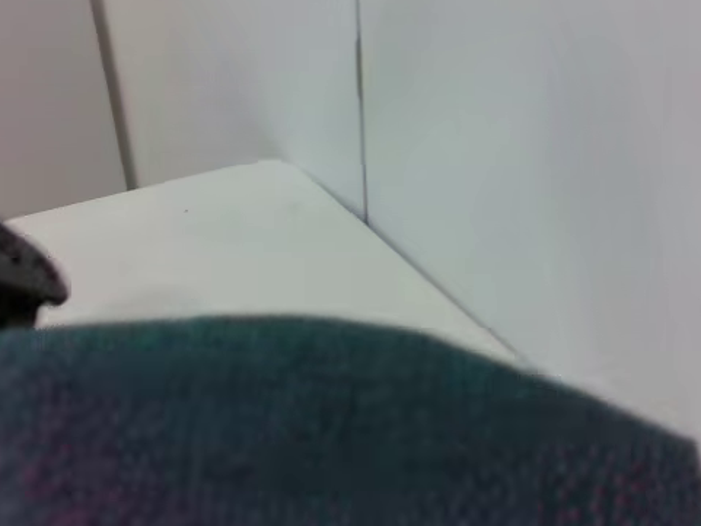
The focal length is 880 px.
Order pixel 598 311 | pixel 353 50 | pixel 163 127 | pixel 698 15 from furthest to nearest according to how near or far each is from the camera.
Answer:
pixel 163 127 > pixel 353 50 > pixel 598 311 > pixel 698 15

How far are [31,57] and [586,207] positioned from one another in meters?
0.998

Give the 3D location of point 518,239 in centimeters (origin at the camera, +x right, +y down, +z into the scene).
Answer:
(9.9, -1.4, 52.1)

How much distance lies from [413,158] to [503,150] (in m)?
0.100

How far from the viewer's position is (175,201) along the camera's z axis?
0.739 metres

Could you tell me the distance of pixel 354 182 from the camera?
0.686 metres

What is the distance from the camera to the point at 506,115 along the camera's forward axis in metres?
0.489

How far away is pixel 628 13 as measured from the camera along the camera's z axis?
38.9cm

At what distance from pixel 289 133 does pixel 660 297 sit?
1.319ft

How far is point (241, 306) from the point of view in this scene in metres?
0.614

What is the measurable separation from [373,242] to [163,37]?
1.363ft

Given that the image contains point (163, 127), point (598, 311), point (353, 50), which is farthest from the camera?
point (163, 127)

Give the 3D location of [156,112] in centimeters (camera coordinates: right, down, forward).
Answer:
(-23.8, -18.5, 108.6)

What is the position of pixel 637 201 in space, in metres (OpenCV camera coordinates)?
(0.139, -0.030, 0.425)

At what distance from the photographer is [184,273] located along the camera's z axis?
651mm

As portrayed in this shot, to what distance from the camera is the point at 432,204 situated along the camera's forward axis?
0.593m

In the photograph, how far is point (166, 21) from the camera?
0.921 meters

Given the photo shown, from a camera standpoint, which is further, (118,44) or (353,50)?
(118,44)

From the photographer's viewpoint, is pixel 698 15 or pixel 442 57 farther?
pixel 442 57

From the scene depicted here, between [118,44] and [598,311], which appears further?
[118,44]

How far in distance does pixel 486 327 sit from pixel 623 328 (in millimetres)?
132

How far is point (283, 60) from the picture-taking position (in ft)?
2.342

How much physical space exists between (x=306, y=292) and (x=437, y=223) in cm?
10.7
